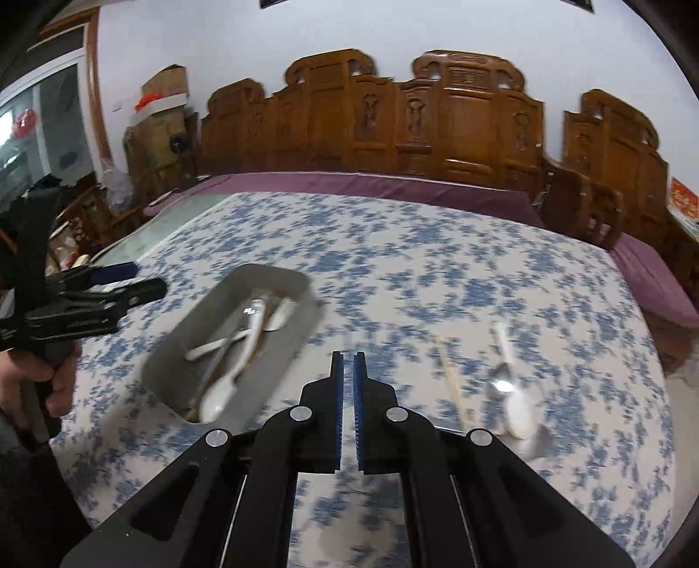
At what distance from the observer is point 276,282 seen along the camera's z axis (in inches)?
13.43

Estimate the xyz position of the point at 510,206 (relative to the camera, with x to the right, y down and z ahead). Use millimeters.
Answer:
(606, -332, 837)

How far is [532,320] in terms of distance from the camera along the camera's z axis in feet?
0.968

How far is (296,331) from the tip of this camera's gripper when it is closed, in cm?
16.4

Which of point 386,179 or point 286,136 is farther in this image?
point 286,136

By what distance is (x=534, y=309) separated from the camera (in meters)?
0.311

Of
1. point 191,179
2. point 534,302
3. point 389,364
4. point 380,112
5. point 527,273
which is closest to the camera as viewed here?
point 389,364

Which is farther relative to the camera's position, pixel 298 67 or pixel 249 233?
pixel 298 67

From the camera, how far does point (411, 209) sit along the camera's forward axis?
561 millimetres

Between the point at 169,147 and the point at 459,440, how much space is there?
2131mm

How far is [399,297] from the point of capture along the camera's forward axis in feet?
1.148

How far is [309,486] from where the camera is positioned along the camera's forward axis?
18.1 cm

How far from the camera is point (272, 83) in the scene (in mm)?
1171

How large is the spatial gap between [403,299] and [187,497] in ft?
1.074

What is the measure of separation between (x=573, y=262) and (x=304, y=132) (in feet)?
4.420

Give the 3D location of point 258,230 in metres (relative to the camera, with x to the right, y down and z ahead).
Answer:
(-0.192, -0.139, 0.543)

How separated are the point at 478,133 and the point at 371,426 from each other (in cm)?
124.8

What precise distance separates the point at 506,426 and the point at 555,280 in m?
0.289

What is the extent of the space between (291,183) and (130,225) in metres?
1.243

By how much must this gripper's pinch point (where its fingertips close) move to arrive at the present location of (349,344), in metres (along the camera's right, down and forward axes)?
(0.001, 0.018, 0.169)

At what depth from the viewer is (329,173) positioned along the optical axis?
122.0 cm

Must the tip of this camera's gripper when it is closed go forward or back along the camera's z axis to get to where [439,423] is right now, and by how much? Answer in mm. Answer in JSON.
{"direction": "forward", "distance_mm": 87}

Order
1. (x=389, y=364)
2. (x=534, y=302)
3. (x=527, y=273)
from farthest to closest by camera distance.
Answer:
(x=527, y=273) > (x=534, y=302) > (x=389, y=364)

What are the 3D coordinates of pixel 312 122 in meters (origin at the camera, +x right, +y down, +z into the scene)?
(-0.185, -0.903, 1.191)

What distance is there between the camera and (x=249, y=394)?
0.713 ft

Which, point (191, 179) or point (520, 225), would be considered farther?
point (191, 179)

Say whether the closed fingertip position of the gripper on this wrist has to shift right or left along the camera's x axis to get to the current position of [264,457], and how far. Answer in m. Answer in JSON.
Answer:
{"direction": "left", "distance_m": 0.023}
